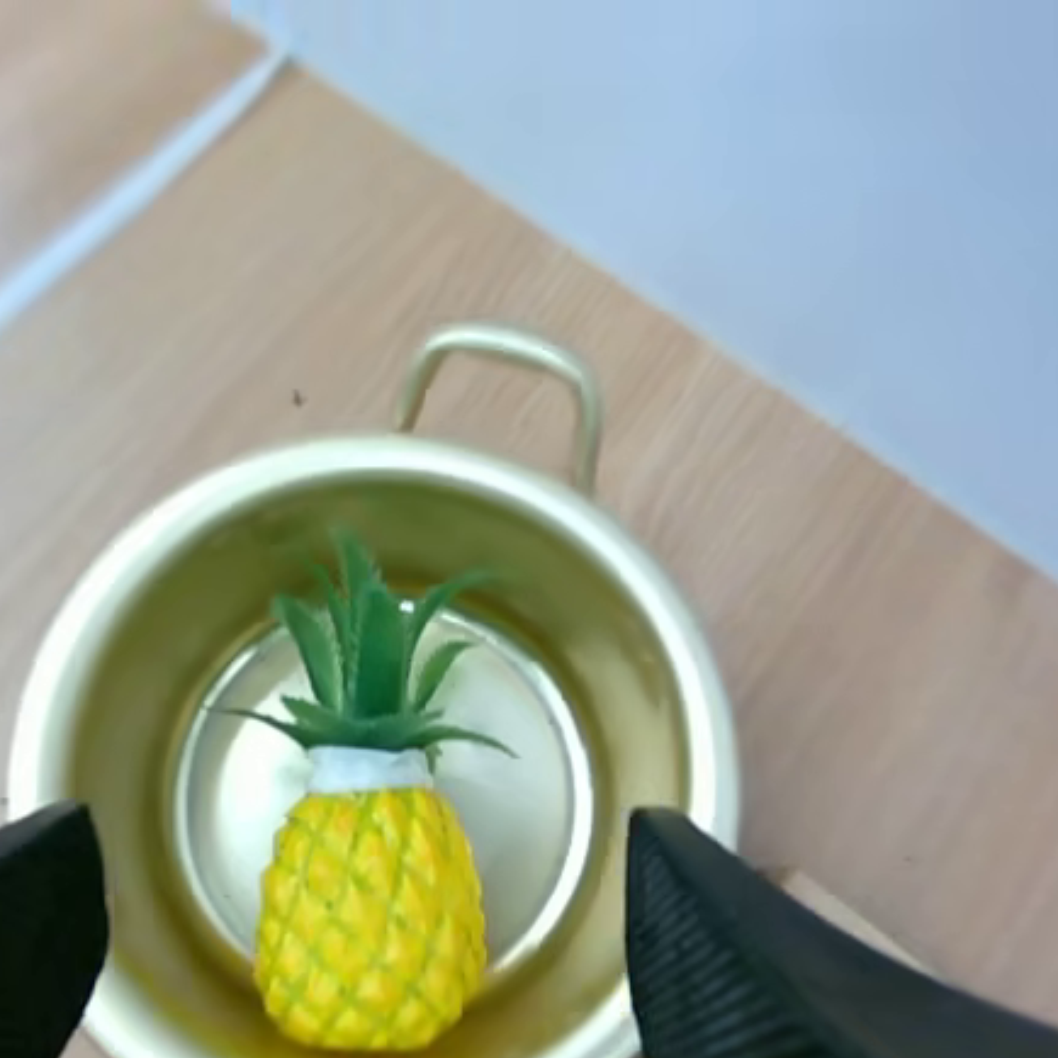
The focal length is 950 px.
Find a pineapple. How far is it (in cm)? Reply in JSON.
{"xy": [370, 947], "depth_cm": 21.1}
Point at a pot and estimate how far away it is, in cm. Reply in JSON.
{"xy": [592, 674], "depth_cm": 26.6}
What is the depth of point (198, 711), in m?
0.27
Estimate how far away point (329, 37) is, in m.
0.35
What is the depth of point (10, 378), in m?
0.32
